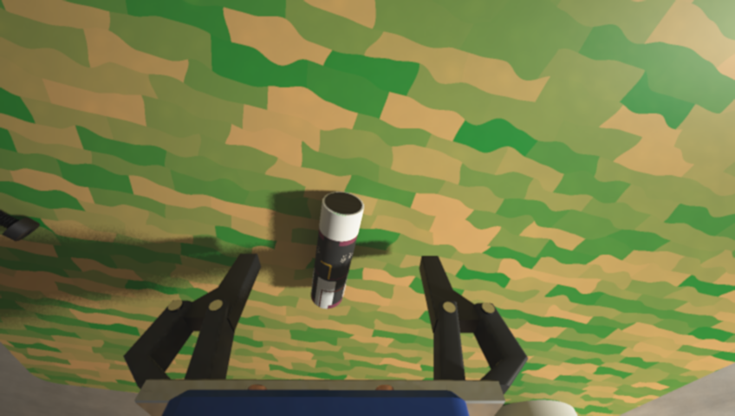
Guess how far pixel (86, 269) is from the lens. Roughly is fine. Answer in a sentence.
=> The camera is 16 centimeters from pixel (86, 269).
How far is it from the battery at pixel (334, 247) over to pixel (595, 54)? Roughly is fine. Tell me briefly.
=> roughly 12 centimeters
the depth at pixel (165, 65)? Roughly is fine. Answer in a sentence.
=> That's 10 centimeters.
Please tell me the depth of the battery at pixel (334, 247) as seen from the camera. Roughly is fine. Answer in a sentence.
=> It's about 12 centimeters away.
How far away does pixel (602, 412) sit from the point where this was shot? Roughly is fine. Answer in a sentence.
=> I'd say 27 centimeters.
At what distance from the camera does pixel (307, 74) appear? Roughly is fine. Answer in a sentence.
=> I'd say 10 centimeters.
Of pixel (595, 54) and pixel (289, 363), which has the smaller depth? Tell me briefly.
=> Looks like pixel (595, 54).
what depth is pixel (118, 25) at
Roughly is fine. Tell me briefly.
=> Estimated at 9 centimeters.
